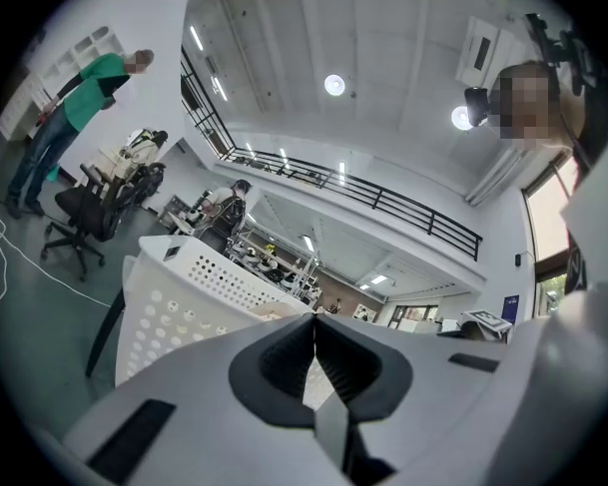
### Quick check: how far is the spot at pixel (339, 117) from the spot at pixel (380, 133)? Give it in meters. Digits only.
1.14

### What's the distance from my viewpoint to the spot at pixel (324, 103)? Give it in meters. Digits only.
3.02

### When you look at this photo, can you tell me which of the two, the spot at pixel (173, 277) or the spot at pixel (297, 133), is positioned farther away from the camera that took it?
spot at pixel (297, 133)

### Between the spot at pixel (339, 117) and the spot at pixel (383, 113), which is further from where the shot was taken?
spot at pixel (339, 117)

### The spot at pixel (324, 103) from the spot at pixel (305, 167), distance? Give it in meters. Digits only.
1.81

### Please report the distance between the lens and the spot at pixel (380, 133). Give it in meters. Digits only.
2.99

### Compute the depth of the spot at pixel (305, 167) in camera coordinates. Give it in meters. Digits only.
3.80

